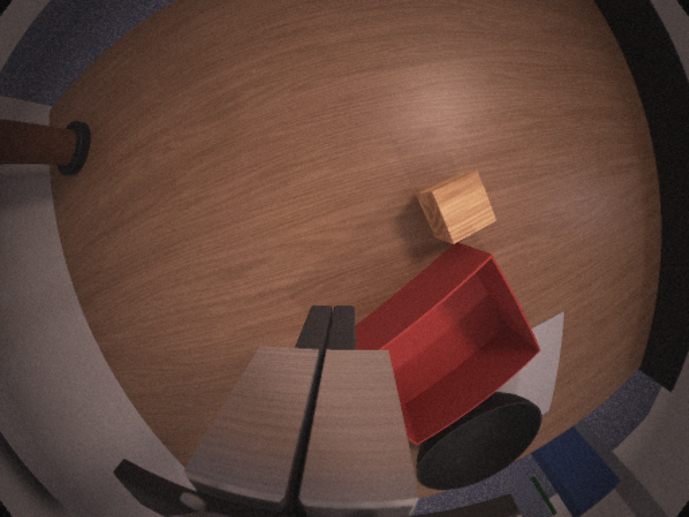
Aligning the TCP with the bowl at 478,443 requires a shift to the right.
In the wrist camera frame, the gripper points at the bin at 450,338 by going down.
The lateral and vertical move bringing the gripper in line with the block at 456,206 is 10.3 centimeters right and 6.4 centimeters up.
Compared with the fingertips, the bin at 450,338 sits off to the side by 13.2 centimeters right.
The distance from the camera to the bin at 450,338 is 29.6 centimeters.
Distance from the claw tips to pixel 287,70 is estimated at 27.0 centimeters.
